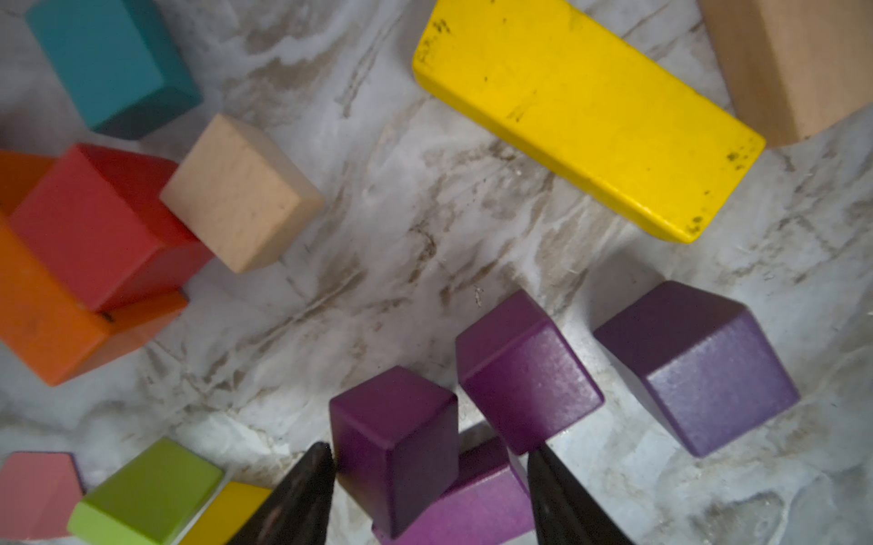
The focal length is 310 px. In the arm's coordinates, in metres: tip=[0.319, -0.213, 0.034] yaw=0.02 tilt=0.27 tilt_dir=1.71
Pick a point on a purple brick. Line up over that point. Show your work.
Purple brick: pixel (395, 415)
Where the gripper would land: (432, 456)
Error right in the image ~ -0.010 m
Error up in the image ~ 0.017 m
Image right, in the arm's axes = (cos(yaw), sin(yaw)) = (cos(0.02), sin(0.02)) = (1.000, 0.020)
Image up, in the arm's axes = (-sin(yaw), cos(yaw)) = (-0.020, 1.000)
Move = error right * image right + error up * image up = -0.010 * (1.000, 0.020) + 0.017 * (-0.020, 1.000) = (-0.010, 0.017) m
Goal = tip + move = (0.319, -0.213) + (-0.010, 0.017) = (0.309, -0.196) m
Distance to move = sqrt((-0.010)**2 + 0.017**2) = 0.01972 m
Lined up before moving (within 0.02 m)? 0.01972 < 0.02, so yes
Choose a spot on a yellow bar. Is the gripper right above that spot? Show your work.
Yellow bar: pixel (519, 61)
Where the gripper would land: (432, 456)
Error right in the image ~ 0.023 m
Error up in the image ~ 0.104 m
Image right, in the arm's axes = (cos(yaw), sin(yaw)) = (cos(0.02), sin(0.02)) = (1.000, 0.020)
Image up, in the arm's axes = (-sin(yaw), cos(yaw)) = (-0.020, 1.000)
Move = error right * image right + error up * image up = 0.023 * (1.000, 0.020) + 0.104 * (-0.020, 1.000) = (0.021, 0.104) m
Goal = tip + move = (0.319, -0.213) + (0.021, 0.104) = (0.340, -0.109) m
Distance to move = sqrt(0.021**2 + 0.104**2) = 0.106 m
Lined up (within 0.02 m)? 0.106 >= 0.02, so no
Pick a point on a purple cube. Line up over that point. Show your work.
Purple cube: pixel (707, 377)
Where the gripper would land: (432, 456)
Error right in the image ~ 0.072 m
Error up in the image ~ 0.030 m
Image right, in the arm's axes = (cos(yaw), sin(yaw)) = (cos(0.02), sin(0.02)) = (1.000, 0.020)
Image up, in the arm's axes = (-sin(yaw), cos(yaw)) = (-0.020, 1.000)
Move = error right * image right + error up * image up = 0.072 * (1.000, 0.020) + 0.030 * (-0.020, 1.000) = (0.071, 0.031) m
Goal = tip + move = (0.319, -0.213) + (0.071, 0.031) = (0.390, -0.182) m
Distance to move = sqrt(0.071**2 + 0.031**2) = 0.077 m
Lined up before moving (within 0.02 m)? 0.077 >= 0.02, so no
